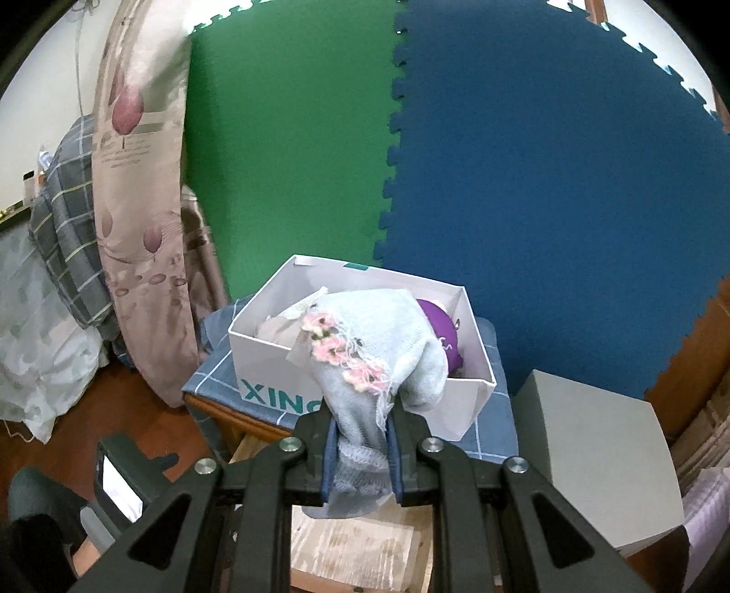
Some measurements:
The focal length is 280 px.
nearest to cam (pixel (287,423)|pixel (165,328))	pixel (287,423)
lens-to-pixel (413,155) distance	49.4 centimetres
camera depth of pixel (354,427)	9.3 centimetres
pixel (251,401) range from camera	33.2 centimetres
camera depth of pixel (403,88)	40.6 centimetres
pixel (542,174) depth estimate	41.6 centimetres
